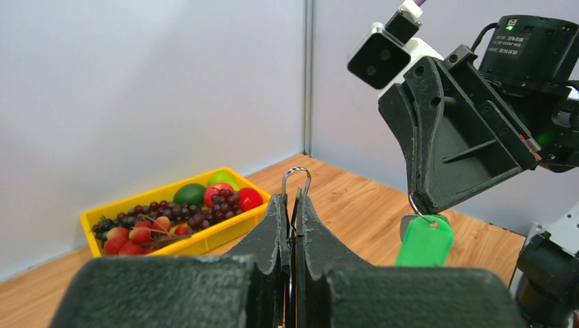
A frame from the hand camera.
- distance from camera to the spot at pixel column 356, row 19: 86 cm
- additional distance the spot at pixel column 333, row 90 beyond the yellow tray at column 204, row 239: 40 cm
- depth order the spot at pixel column 502, row 224 vs the spot at pixel column 484, row 132 - farther: The spot at pixel column 502, row 224
